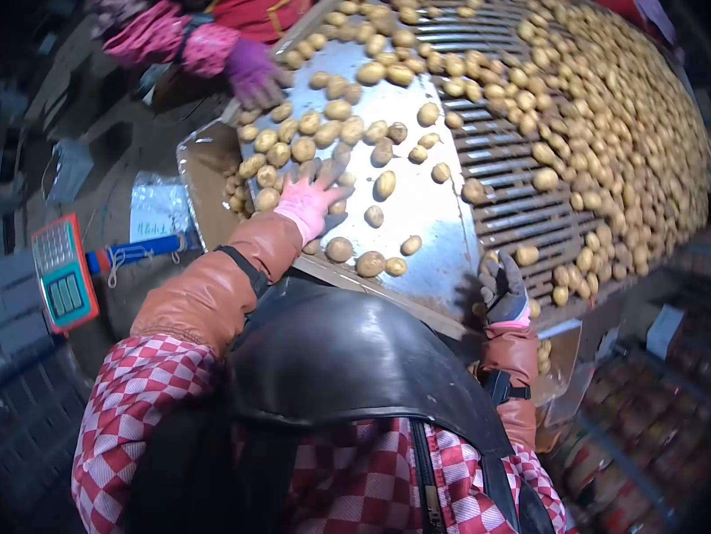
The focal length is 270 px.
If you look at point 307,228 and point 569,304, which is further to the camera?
point 569,304

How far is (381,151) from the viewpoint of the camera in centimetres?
48.5

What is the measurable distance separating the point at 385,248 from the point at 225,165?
2.079ft

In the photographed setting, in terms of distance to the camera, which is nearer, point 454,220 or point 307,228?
point 307,228

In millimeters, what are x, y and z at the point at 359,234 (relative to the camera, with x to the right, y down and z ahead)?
(8, -66, 553)

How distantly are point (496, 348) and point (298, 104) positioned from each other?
60.5 centimetres

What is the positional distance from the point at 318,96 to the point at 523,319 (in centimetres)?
58.5

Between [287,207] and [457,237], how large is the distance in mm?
351

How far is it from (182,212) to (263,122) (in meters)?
0.803

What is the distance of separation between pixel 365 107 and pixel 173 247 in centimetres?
81.0

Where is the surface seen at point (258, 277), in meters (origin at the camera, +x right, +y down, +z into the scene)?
(-0.140, 0.015, 0.376)

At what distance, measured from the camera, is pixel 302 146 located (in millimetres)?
480

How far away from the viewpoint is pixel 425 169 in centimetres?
52.5

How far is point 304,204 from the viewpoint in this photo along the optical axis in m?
0.449

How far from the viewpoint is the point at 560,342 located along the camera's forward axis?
0.643 metres

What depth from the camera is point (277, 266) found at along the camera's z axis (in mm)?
391

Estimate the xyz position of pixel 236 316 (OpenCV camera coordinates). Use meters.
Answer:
(-0.155, 0.064, 0.328)

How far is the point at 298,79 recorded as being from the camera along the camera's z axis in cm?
48.7

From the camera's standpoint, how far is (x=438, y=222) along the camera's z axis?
1.799ft

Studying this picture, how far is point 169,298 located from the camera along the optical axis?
0.245 m
